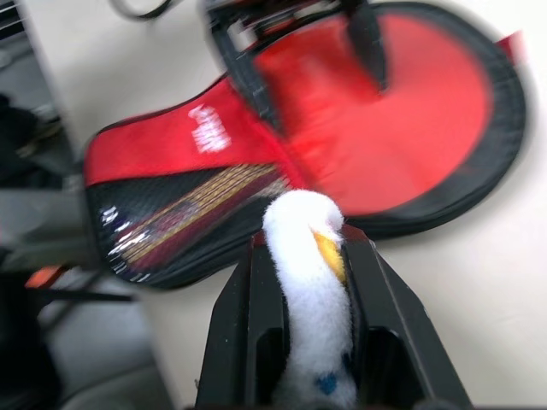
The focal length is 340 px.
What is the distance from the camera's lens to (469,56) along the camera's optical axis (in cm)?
23.3

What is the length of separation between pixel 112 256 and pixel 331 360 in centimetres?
17.8

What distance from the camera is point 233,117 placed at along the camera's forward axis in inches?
8.84

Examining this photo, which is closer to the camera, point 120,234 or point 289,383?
point 289,383

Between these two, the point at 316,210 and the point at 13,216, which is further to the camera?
the point at 13,216

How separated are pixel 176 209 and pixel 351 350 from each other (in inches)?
6.51

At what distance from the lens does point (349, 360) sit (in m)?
0.064

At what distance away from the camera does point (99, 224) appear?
213mm

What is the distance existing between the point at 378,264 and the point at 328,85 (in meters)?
0.183

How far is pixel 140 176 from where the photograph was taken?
222 millimetres

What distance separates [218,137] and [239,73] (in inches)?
1.67

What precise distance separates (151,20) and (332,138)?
204mm

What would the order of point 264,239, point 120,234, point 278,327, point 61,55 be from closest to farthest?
point 278,327 → point 264,239 → point 120,234 → point 61,55

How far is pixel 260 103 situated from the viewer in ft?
0.665

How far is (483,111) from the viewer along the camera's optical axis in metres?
0.214

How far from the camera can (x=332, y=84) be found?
8.98 inches

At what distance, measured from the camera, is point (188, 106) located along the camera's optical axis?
23.4cm

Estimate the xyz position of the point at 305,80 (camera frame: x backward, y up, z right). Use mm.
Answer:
(-231, 85, 25)

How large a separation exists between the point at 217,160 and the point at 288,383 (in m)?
0.173

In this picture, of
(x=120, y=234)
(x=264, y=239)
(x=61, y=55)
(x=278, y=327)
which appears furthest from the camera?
(x=61, y=55)

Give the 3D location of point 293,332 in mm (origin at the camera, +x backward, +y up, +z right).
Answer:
(-64, -24, 5)

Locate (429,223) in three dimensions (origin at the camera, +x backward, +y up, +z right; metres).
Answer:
(-0.196, -0.011, 0.094)

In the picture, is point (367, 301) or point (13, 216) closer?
point (367, 301)
